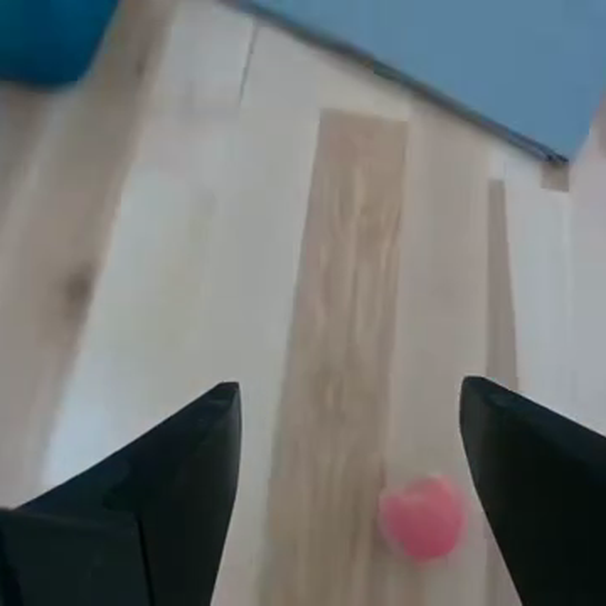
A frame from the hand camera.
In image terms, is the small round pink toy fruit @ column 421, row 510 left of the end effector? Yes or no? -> no
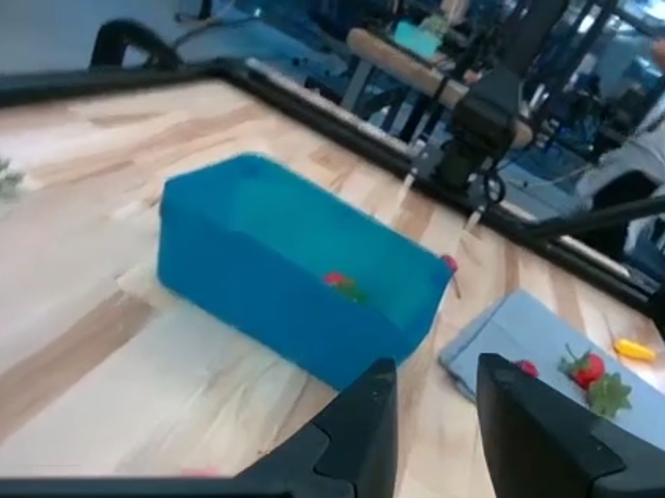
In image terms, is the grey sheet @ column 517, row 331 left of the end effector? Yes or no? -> no
